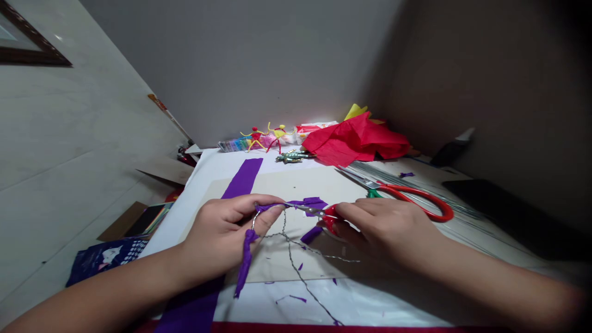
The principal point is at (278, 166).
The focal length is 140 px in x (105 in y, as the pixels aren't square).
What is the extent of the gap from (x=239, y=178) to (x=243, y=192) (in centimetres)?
6.9

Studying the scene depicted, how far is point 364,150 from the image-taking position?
0.420 meters

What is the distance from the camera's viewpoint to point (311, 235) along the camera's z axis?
24.1 centimetres

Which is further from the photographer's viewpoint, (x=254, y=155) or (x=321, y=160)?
(x=254, y=155)

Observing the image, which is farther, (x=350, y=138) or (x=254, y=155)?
(x=254, y=155)

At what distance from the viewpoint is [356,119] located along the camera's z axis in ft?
1.392

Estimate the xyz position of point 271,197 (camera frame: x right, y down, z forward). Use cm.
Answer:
(-0.8, 4.4, 15.4)

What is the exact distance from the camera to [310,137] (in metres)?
0.497

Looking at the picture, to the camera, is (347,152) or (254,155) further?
(254,155)

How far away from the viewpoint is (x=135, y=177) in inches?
45.98

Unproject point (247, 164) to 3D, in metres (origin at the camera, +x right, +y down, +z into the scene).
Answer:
(-0.104, -0.009, 0.482)

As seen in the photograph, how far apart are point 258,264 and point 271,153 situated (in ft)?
1.343

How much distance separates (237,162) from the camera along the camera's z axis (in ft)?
1.649

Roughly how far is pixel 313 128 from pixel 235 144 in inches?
12.28

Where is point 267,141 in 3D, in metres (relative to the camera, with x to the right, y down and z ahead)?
(-0.044, -0.131, 0.562)

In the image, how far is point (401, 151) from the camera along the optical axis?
0.348 metres

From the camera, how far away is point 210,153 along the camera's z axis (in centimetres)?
62.4

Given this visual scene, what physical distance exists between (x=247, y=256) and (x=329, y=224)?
0.107m

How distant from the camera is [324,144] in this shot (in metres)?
0.451

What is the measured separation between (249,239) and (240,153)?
0.492 m

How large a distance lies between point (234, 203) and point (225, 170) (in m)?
0.357
